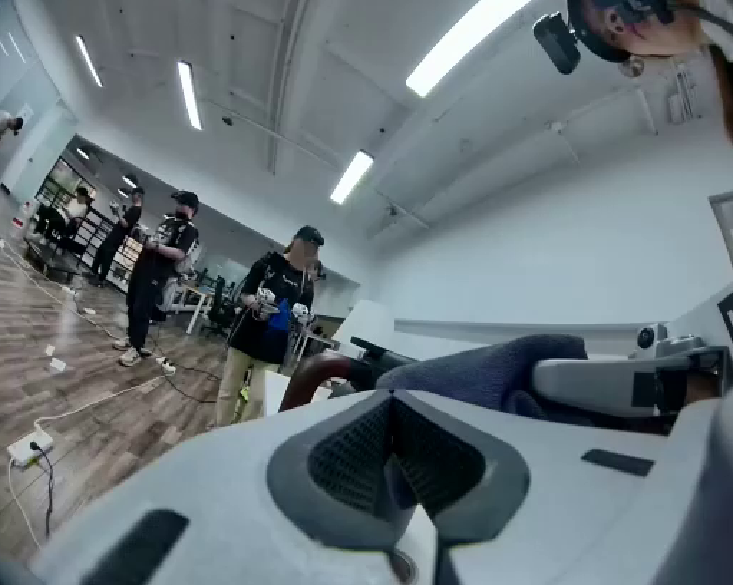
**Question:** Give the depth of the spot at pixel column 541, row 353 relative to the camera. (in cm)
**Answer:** Its depth is about 11.0 centimeters.

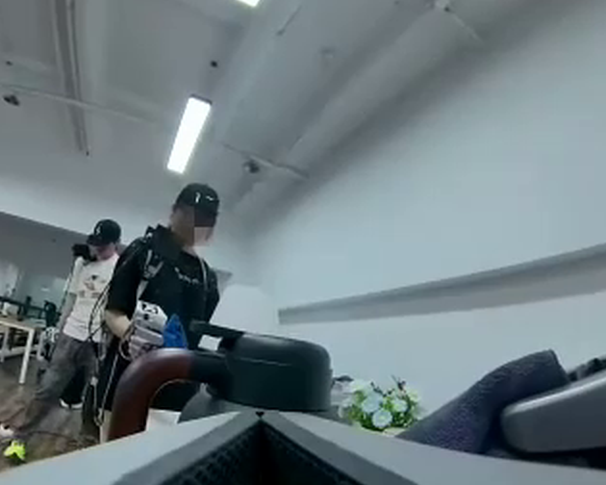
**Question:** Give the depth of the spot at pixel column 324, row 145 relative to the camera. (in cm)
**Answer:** Its depth is about 351.7 centimeters.

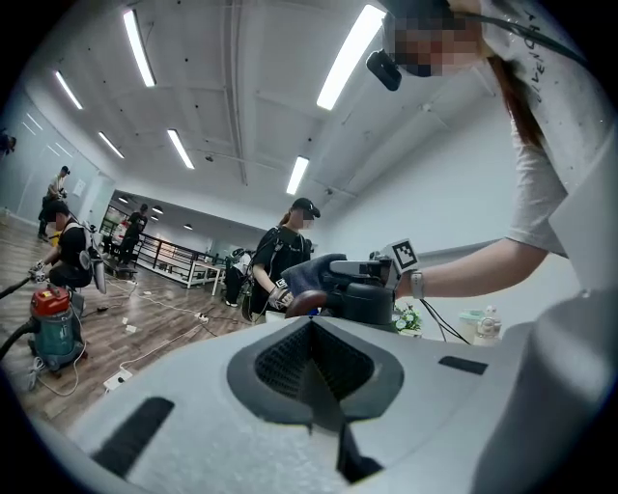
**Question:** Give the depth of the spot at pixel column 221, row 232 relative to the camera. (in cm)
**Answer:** Its depth is about 490.6 centimeters.

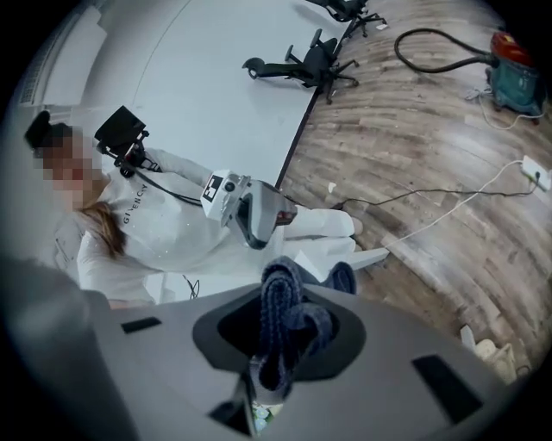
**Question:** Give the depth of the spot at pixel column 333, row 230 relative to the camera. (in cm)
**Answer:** Its depth is about 80.3 centimeters.

